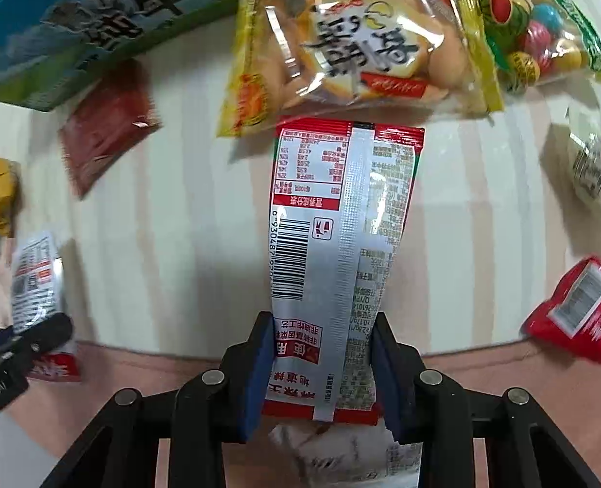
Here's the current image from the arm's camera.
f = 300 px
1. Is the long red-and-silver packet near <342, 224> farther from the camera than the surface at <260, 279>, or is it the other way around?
Looks like the surface at <260, 279>.
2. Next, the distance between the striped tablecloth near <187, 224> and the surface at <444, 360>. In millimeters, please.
Close to 167 millimeters.
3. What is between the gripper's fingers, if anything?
A red, white and silver snack packet
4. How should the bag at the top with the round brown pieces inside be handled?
Grip it gently so the pieces inside aren't crushed.
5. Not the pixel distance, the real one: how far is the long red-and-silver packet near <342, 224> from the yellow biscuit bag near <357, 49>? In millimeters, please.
About 83 millimeters apart.
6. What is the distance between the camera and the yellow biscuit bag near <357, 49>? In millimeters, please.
Roughly 114 millimeters from the viewpoint.
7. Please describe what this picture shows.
A black two-fingered gripper reaches over a striped surface toward a wrapped packet, with several other colorful snack packages scattered around it.
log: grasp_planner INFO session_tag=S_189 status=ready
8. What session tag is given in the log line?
The session tag is S_189.
